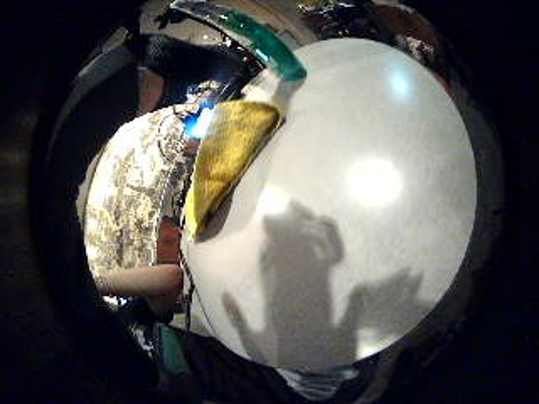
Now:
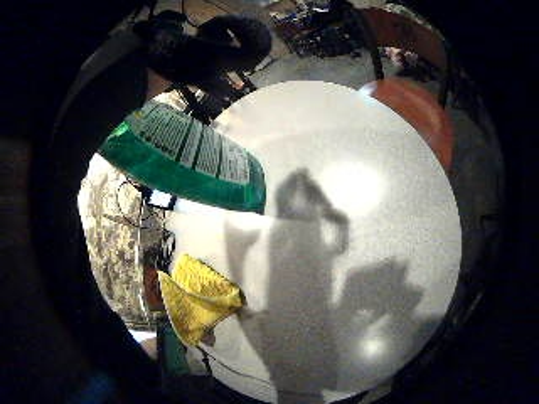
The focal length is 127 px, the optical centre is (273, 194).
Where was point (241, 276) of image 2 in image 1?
[283, 112]
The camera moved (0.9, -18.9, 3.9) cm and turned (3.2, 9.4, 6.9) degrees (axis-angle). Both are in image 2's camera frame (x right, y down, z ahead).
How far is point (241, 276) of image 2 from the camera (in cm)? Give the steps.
Same point in image 1: (283, 112)
Lens distortion: too large to triangulate
Depth by eye ~ 11.8 cm
